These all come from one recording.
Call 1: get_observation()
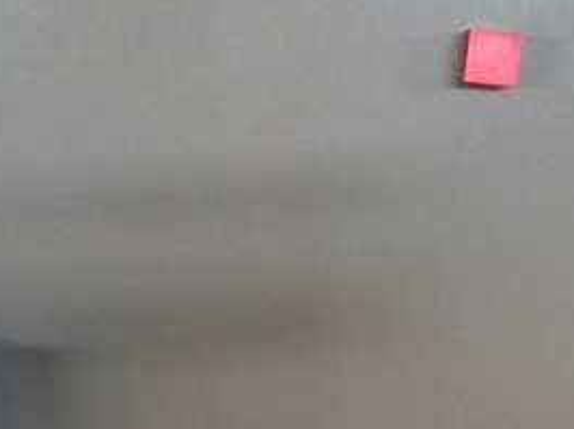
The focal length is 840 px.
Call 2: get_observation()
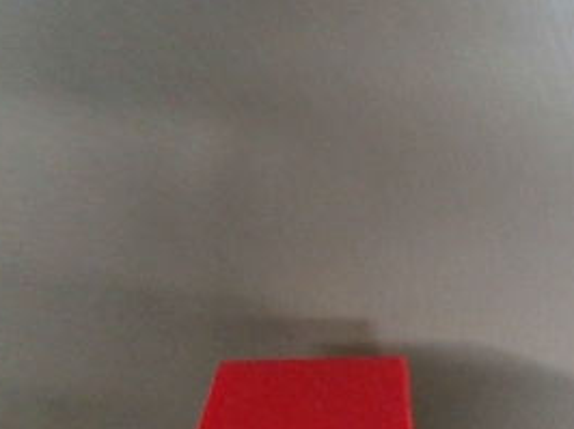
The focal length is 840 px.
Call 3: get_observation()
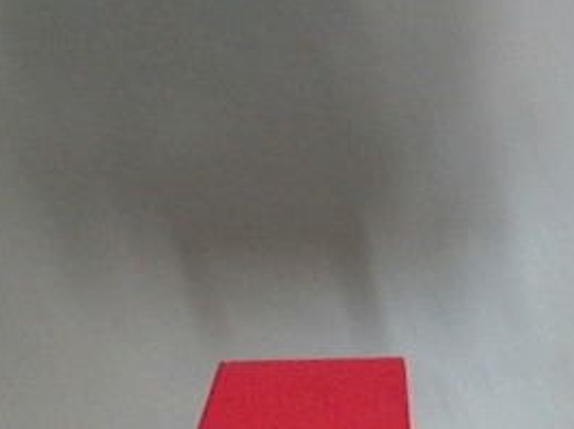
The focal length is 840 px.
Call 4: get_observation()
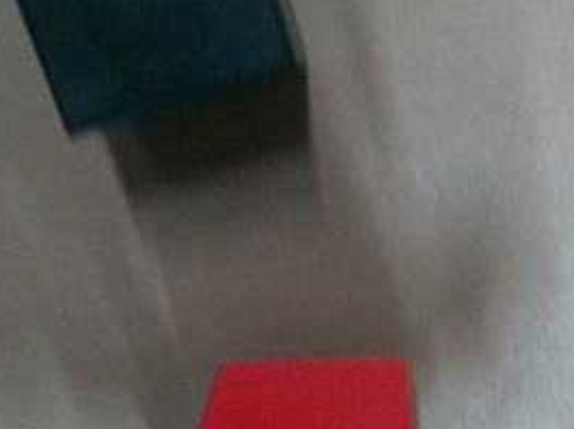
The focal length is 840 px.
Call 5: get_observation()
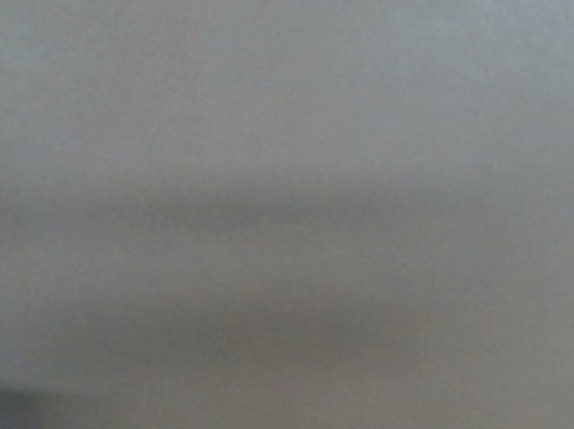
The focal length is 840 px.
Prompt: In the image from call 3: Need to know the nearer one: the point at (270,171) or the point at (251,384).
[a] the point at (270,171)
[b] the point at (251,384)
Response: [b]

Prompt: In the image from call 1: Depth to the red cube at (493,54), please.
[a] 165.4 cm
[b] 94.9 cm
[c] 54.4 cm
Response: [c]

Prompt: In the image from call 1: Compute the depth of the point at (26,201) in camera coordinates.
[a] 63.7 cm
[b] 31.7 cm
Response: [a]

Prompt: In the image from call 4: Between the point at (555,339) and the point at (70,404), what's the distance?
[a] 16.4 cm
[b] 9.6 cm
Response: [b]

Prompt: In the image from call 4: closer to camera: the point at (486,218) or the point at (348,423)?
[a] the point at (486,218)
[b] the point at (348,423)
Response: [b]

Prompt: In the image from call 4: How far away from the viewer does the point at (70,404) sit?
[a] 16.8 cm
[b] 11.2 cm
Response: [a]

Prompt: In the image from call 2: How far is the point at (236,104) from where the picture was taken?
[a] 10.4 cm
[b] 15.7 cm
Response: [b]

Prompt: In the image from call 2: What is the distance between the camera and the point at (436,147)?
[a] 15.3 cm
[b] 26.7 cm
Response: [a]

